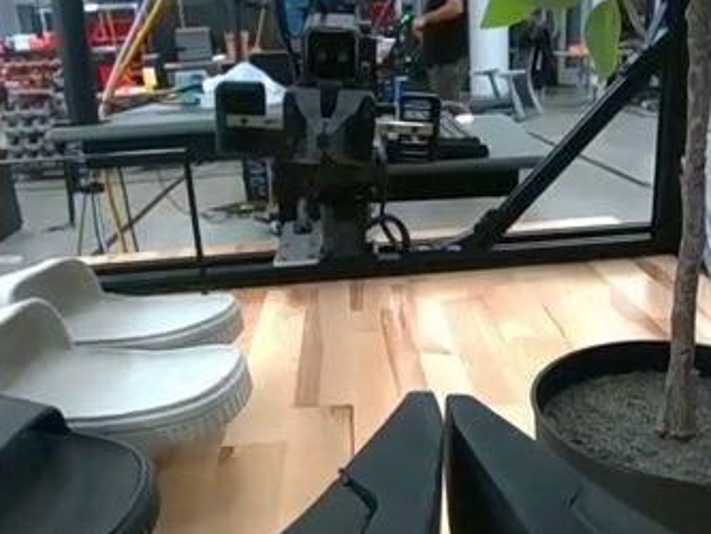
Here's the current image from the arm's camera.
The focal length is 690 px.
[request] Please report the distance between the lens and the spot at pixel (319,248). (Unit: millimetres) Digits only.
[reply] 811
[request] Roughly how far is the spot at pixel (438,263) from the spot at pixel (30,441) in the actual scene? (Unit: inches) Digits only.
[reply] 21
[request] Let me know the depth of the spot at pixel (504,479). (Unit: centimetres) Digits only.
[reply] 7
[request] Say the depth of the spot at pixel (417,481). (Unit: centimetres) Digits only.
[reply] 7
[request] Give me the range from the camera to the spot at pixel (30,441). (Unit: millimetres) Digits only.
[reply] 347
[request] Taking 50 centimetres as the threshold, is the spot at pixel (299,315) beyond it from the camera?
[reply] yep
